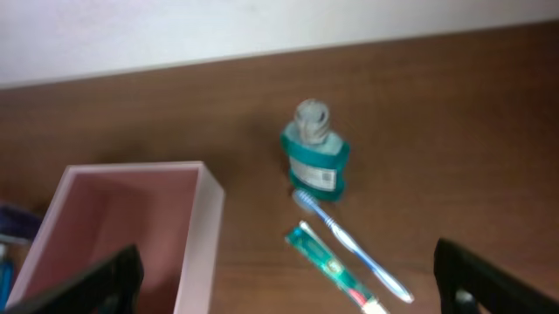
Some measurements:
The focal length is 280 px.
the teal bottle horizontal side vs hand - Right
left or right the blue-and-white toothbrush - Right
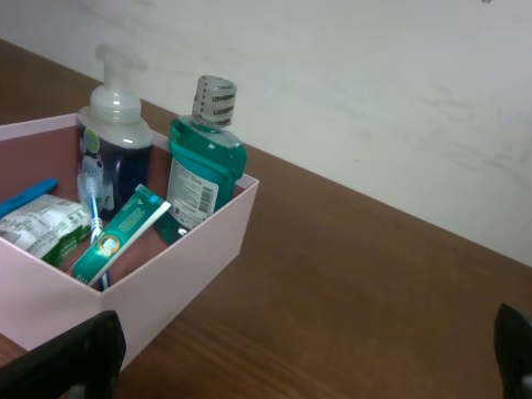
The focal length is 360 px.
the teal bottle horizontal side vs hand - Left
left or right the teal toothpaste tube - Left
